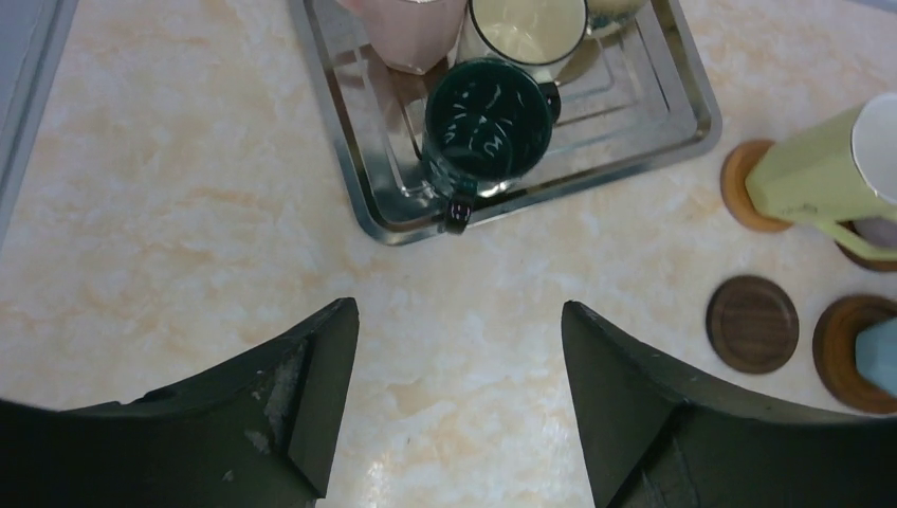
Is the light blue cup seen at column 876, row 341 found on the right side of the jaws from the camera's view? Answer yes or no. Answer: yes
Would you say the dark teal cup seen at column 493, row 110 is left or right of the gripper? Reply in plain English. Answer: That's right.
How far left or right of the fingertips is the ringed dark coaster seen at column 752, row 312, in metres? Reply in plain English. Answer: Something like 0.269 metres right.
The light blue cup seen at column 876, row 341 — how far ahead of the fingertips along the approach axis, in metres? Reply in plain English. Answer: The light blue cup seen at column 876, row 341: 0.115 metres.
distance camera the ringed dark coaster seen at column 752, row 312
Report lengths in metres. Reply in plain English. Answer: Estimated at 0.411 metres.
how far forward must the claw go to be level with the dark teal cup seen at column 493, row 110
Report lengths in metres. Reply in plain English. Answer: 0.226 metres or so.
